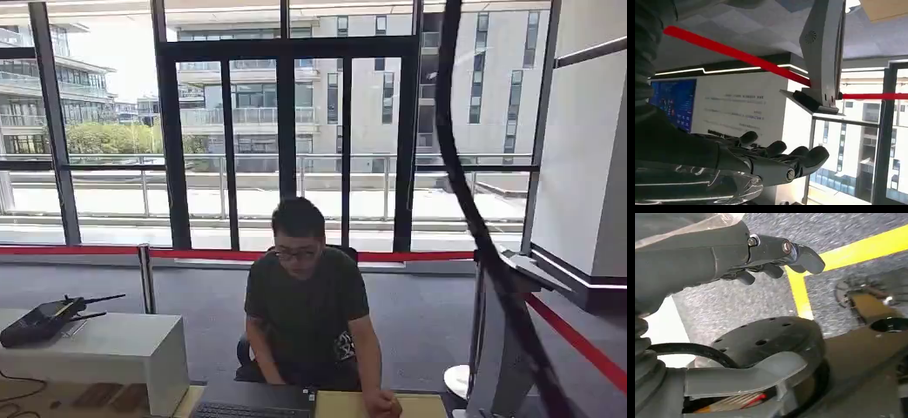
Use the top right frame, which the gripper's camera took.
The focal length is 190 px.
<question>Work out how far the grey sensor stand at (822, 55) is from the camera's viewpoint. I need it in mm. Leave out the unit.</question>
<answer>1197</answer>
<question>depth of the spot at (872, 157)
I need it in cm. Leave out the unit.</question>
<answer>313.3</answer>
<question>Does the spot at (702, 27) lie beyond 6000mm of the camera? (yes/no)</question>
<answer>No.</answer>
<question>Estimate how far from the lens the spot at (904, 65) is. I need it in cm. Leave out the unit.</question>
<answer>278.1</answer>
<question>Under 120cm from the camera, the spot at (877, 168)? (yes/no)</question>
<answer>No.</answer>
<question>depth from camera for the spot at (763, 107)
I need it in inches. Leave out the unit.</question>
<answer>133.1</answer>
